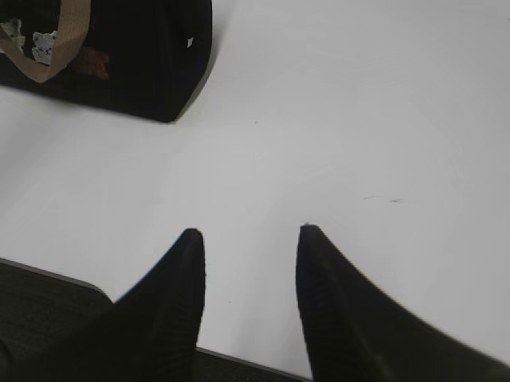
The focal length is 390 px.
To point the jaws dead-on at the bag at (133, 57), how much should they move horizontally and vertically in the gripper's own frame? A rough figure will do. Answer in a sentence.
Adjust 11 cm left and 2 cm up.
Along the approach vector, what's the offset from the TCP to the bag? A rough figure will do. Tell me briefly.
30 cm along the approach axis.
